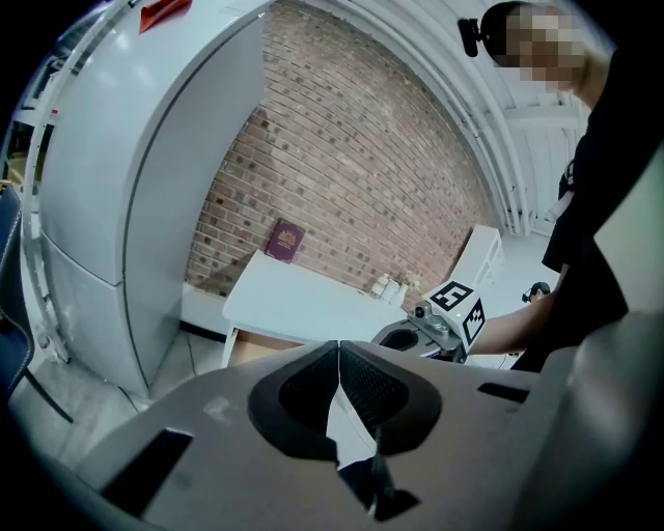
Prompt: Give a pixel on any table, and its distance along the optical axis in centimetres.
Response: (302, 301), 59.9 cm

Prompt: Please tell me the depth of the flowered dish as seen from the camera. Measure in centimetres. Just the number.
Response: Not in the image.

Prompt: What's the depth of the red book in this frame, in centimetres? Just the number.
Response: 82.8

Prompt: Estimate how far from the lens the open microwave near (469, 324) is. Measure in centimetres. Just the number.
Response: Not visible.

